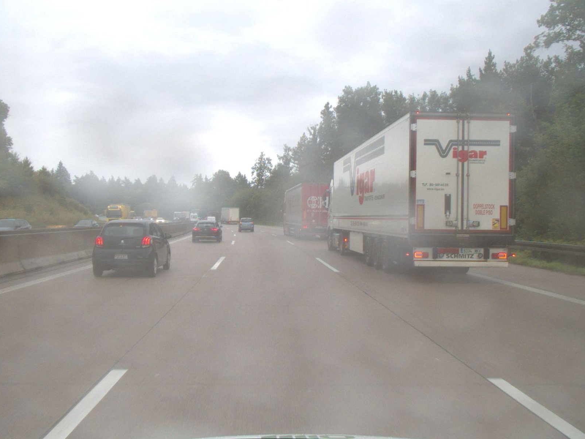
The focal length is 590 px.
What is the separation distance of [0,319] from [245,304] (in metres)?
4.05

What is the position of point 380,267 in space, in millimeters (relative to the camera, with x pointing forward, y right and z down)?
(13698, 2035, 1046)

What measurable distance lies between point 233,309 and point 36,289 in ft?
17.1

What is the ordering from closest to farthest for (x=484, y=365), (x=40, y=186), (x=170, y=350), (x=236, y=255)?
(x=484, y=365)
(x=170, y=350)
(x=40, y=186)
(x=236, y=255)

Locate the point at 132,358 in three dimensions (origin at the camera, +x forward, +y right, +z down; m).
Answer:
(6.48, -1.77, 1.46)

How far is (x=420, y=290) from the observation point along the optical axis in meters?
13.5

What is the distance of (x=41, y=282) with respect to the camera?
14.0 meters

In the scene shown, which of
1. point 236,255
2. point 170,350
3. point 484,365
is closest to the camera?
point 484,365

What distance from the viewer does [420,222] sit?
13649 mm

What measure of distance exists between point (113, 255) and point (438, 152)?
7.80m

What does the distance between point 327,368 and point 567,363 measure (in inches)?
104

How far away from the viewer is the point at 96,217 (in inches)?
530

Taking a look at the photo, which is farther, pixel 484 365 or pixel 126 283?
pixel 126 283

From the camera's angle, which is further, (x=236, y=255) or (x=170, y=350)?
(x=236, y=255)

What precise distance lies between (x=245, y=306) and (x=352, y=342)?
132 inches

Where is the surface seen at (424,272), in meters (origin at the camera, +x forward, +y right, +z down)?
(13.55, 3.01, 1.15)

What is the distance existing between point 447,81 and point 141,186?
290 inches

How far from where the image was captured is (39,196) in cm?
1295

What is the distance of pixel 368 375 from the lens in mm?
5858

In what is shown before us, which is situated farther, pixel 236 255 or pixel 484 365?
pixel 236 255

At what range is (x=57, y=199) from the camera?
523 inches

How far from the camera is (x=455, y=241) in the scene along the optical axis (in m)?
13.5

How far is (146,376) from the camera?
5660mm
